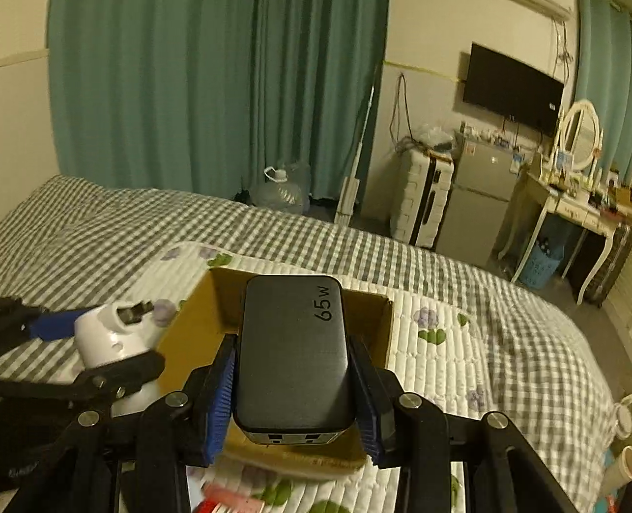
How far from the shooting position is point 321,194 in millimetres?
2309

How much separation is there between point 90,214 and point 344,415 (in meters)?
0.765

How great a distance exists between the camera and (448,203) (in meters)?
1.677

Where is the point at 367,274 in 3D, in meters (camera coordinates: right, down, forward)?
(0.089, 0.030, 0.513)

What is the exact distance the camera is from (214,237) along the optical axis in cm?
54.7

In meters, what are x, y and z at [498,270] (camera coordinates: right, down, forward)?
(1.288, 0.088, 1.855)

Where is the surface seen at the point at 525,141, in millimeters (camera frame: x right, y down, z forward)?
(1472, -799, 1627)

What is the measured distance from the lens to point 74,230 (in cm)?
42.4

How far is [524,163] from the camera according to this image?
167.7 centimetres

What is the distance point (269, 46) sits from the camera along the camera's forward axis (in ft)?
5.866

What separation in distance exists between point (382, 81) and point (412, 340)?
6.207 feet

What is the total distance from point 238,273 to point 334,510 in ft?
0.949

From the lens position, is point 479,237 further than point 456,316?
Yes

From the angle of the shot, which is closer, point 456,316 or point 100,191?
point 456,316

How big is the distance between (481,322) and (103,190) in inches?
38.22

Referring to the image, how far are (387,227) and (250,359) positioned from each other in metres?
2.149

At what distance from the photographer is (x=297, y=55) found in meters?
1.817

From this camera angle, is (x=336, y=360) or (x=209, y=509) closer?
(x=336, y=360)

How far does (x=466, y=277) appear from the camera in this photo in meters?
0.529

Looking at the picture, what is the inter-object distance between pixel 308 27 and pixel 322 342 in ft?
7.409

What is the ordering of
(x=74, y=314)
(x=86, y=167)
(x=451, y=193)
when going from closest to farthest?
(x=74, y=314) < (x=86, y=167) < (x=451, y=193)

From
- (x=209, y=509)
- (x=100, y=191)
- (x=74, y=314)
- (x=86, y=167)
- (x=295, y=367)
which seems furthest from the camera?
(x=86, y=167)

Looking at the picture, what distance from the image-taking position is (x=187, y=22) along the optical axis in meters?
1.080
